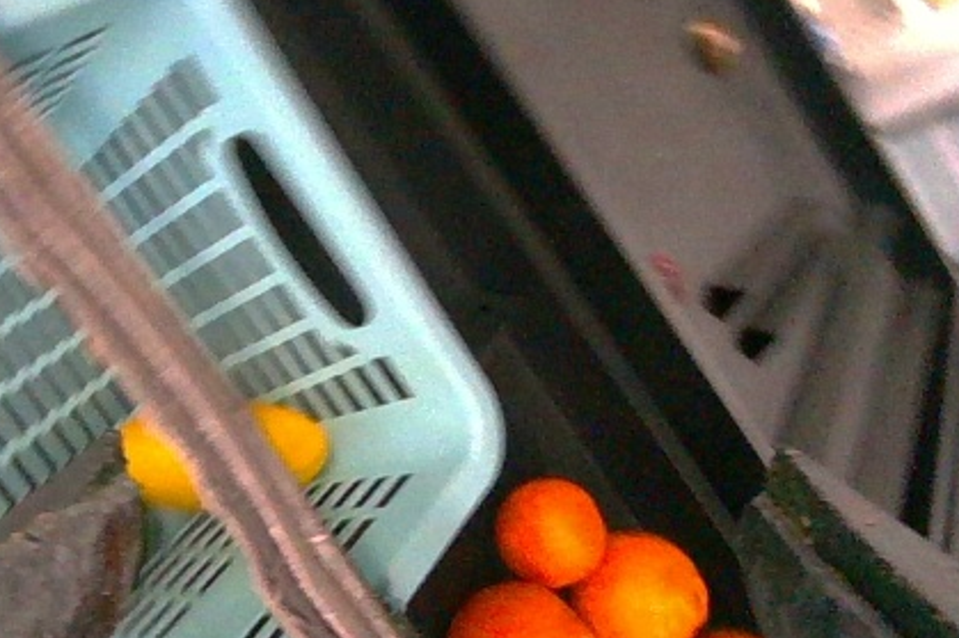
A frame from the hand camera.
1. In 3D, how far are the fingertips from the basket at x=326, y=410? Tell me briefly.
398 millimetres from the fingertips.
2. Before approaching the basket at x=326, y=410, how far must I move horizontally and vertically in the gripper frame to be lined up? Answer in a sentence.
Shift 32 millimetres to the left and 238 millimetres down.
